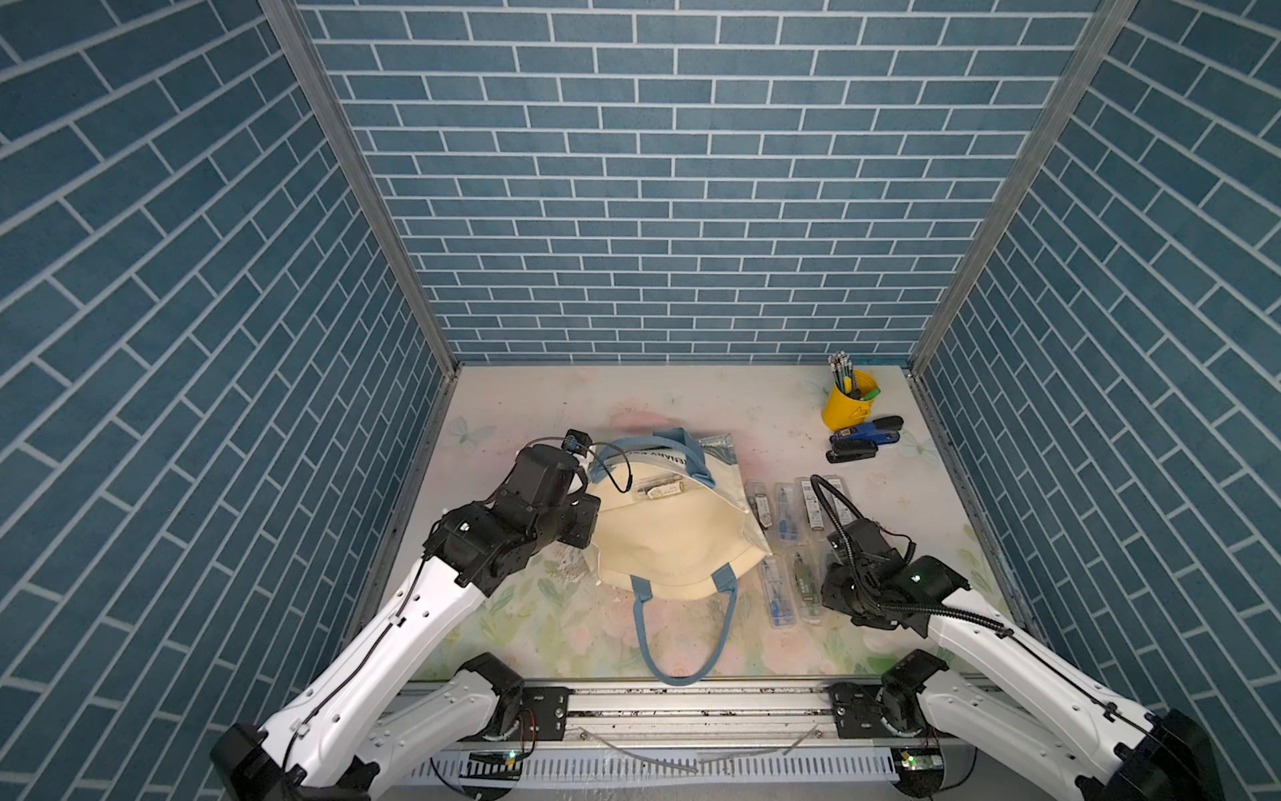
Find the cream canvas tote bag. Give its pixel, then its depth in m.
(678, 521), 0.966 m
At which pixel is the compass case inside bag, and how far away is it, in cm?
(659, 491), 97.0 cm
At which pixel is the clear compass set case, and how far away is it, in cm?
(756, 492), 99.7 cm
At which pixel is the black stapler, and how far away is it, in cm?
(842, 450), 104.8 cm
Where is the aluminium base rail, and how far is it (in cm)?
(621, 743), 73.1 cm
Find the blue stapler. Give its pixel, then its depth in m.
(886, 429), 1.072 m
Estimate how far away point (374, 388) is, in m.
0.965
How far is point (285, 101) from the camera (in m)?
0.746
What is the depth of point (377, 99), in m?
0.819
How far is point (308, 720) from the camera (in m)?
0.391
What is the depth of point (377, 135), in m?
0.862
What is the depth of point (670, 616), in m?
0.849
